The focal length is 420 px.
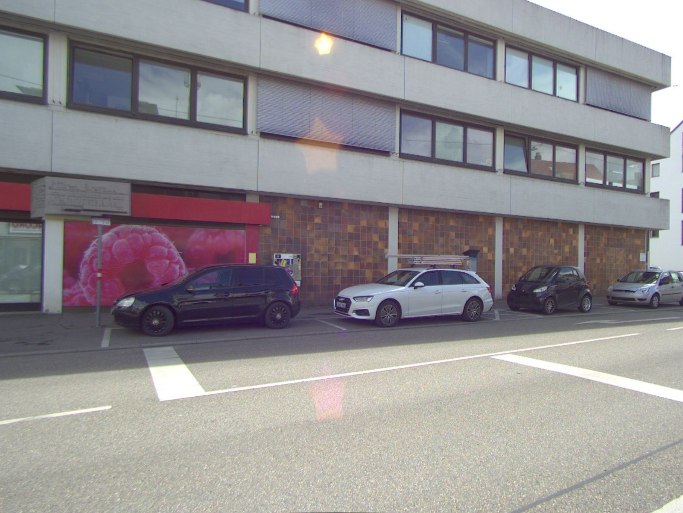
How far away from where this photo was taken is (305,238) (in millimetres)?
14067

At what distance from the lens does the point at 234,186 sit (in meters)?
12.8

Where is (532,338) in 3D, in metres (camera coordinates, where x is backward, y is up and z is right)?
(-8.47, -1.58, 3.86)

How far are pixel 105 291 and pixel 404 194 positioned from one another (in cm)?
995

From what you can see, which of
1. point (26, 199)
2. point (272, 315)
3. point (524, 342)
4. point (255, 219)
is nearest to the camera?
point (524, 342)

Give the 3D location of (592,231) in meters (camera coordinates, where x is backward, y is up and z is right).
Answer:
(-20.50, 1.17, 12.22)

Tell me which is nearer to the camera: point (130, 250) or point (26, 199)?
point (26, 199)

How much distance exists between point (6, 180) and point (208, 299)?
6.21m

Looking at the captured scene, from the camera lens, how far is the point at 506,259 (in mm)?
18117

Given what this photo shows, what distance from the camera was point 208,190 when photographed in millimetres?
12834

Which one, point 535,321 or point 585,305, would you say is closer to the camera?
point 535,321

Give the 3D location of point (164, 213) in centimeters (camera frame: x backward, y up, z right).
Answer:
(-1191, 116, -503)

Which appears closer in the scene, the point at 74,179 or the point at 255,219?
the point at 74,179

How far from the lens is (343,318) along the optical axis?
11209 mm

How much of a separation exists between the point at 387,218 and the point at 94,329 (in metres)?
10.1

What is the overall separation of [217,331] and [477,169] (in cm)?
1272

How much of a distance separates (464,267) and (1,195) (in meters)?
13.5

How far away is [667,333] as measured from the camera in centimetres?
919

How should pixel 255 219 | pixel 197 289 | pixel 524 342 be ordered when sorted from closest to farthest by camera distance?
pixel 524 342, pixel 197 289, pixel 255 219

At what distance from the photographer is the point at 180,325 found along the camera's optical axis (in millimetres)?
9516

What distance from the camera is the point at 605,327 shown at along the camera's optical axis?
1011cm

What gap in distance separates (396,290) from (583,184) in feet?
45.0

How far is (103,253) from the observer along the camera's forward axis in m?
11.6
